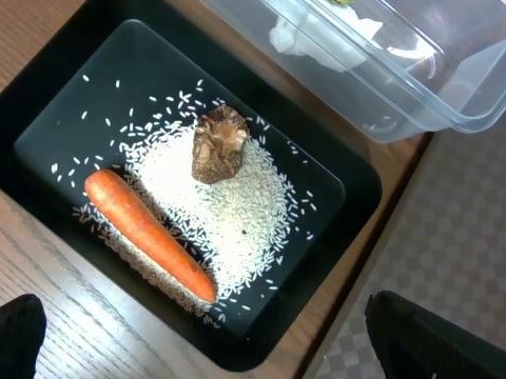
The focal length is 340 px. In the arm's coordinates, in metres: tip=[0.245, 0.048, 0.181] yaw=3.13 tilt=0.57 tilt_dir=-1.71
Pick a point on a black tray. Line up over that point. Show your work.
Black tray: at (125, 41)
Going straight down, the gripper lands at: (187, 256)
Gap right in the image ≈ -0.056 m
Gap up in the image ≈ 0.182 m
Image right, in the arm's axes = (cos(yaw), sin(yaw)) = (cos(3.13), sin(3.13)) = (-1.000, 0.012)
Image up, in the arm's axes = (-sin(yaw), cos(yaw)) = (-0.012, -1.000)
Move = gap right × image right + gap up × image up = -0.056 × (-1.000, 0.012) + 0.182 × (-0.012, -1.000) = (0.054, -0.183) m
Target = tip + move = (0.245, 0.048) + (0.054, -0.183) = (0.299, -0.135) m
Distance to move = √(0.054² + (-0.183)²) = 0.191 m
Already lined up (within 0.02 m)? 0.191 ≥ 0.02, so no
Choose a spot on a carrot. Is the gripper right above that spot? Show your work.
Carrot: at (114, 198)
Going straight down, the gripper lands at: (187, 256)
Gap right in the image ≈ -0.055 m
Gap up in the image ≈ 0.043 m
Image right, in the arm's axes = (cos(yaw), sin(yaw)) = (cos(3.13), sin(3.13)) = (-1.000, 0.012)
Image up, in the arm's axes = (-sin(yaw), cos(yaw)) = (-0.012, -1.000)
Move = gap right × image right + gap up × image up = -0.055 × (-1.000, 0.012) + 0.043 × (-0.012, -1.000) = (0.054, -0.044) m
Target = tip + move = (0.245, 0.048) + (0.054, -0.044) = (0.299, 0.004) m
Distance to move = √(0.054² + (-0.044)²) = 0.070 m
Lined up (within 0.02 m)? 0.070 ≥ 0.02, so no
